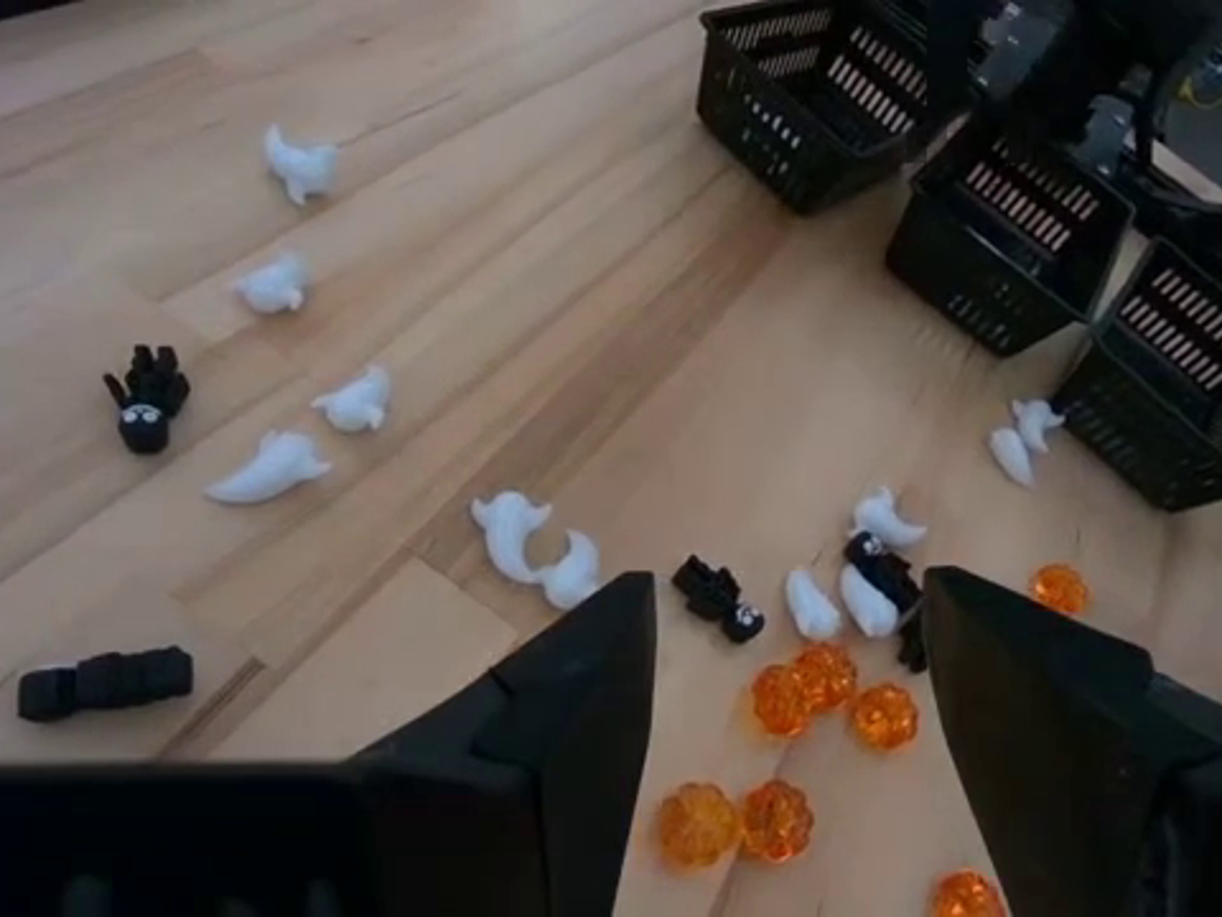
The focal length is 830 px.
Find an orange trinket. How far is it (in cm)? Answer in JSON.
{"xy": [777, 813], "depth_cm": 25.4}
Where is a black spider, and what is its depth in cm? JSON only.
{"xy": [154, 390], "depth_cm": 24.3}
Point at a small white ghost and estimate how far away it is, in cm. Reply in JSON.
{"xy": [283, 467], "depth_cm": 24.8}
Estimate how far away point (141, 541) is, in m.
0.23
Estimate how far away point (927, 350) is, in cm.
42.4
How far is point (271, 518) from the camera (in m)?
0.25
